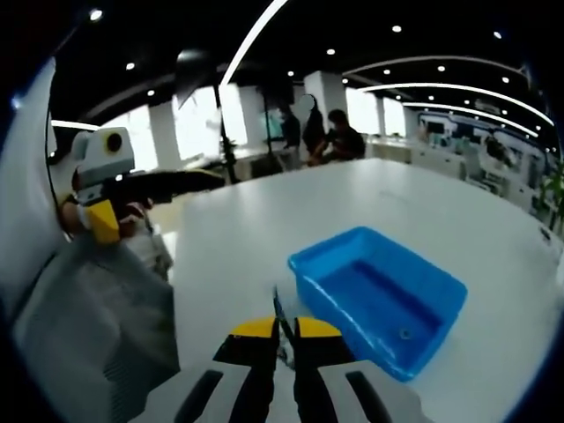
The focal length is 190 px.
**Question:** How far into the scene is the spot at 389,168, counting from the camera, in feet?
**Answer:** 2.6 feet

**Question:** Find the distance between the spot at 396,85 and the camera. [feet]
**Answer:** 10.3 feet

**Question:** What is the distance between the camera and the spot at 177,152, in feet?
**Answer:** 11.1 feet

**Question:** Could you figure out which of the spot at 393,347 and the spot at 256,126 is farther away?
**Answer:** the spot at 256,126

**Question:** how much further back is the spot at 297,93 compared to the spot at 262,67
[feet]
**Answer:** 3.2 feet

